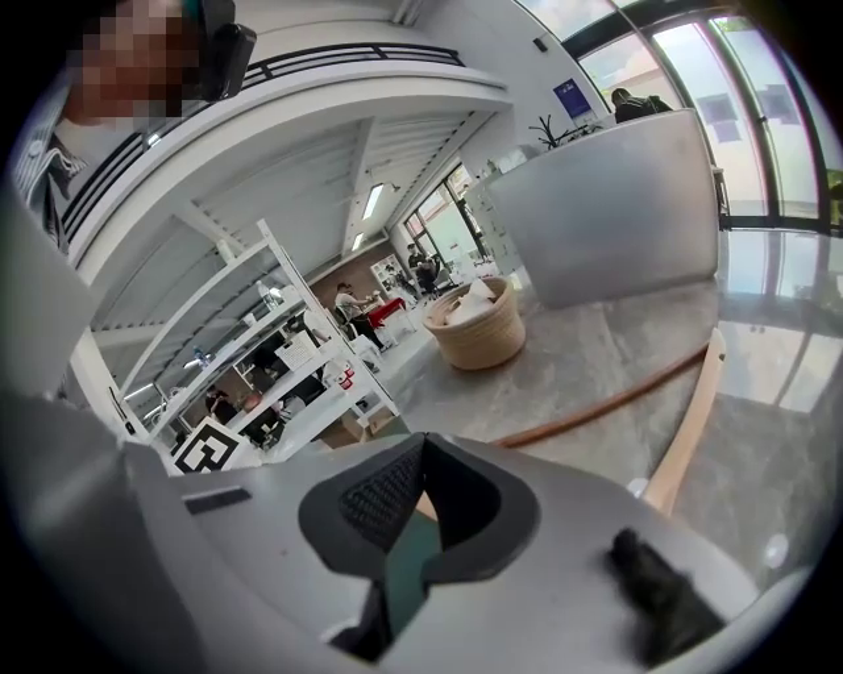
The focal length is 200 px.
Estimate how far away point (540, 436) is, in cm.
15.8
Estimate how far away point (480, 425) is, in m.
0.21
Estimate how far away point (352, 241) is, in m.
4.59
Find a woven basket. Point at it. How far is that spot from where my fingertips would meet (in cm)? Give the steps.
Where the fingertips would meet: pixel (413, 428), depth ~ 10.7 cm
Woven basket: pixel (488, 340), depth ~ 25.2 cm
Ahead = object depth - fingertip depth = 25.2 - 10.7 = 14.5 cm
Right of the fingertips ~ 8.8 cm
Down from the fingertips ~ -4.7 cm
Distance = sqrt(ahead**2 + right**2 + down**2) = sqrt(14.5**2 + 8.8**2 + (-4.7)**2) = 17.6 cm
